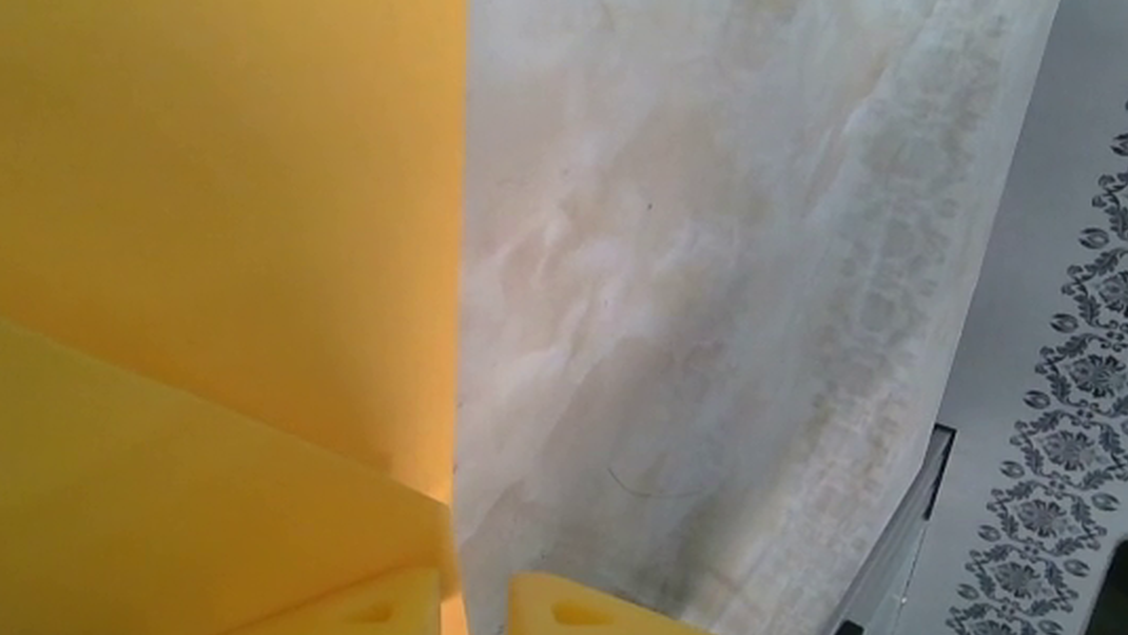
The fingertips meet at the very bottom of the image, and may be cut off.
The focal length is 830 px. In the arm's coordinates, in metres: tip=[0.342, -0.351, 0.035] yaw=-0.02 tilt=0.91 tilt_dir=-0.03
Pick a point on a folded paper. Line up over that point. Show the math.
Folded paper: pixel (125, 174)
Spot straight below the gripper: (367, 543)
Error right in the picture ≈ -0.027 m
Error up in the picture ≈ 0.055 m
Picture right, in the arm's axes = (cos(yaw), sin(yaw)) = (cos(-0.02), sin(-0.02)) = (1.000, -0.020)
Picture up, in the arm's axes = (-sin(yaw), cos(yaw)) = (0.020, 1.000)
Move = error right * picture right + error up * picture up = -0.027 * (1.000, -0.020) + 0.055 * (0.020, 1.000) = (-0.026, 0.056) m
Goal = tip + move = (0.342, -0.351) + (-0.026, 0.056) = (0.316, -0.295) m
Length of the move = sqrt((-0.026)^2 + 0.056^2) = 0.062 m
Already lined up (within 0.02 m)? 0.062 >= 0.02, so no
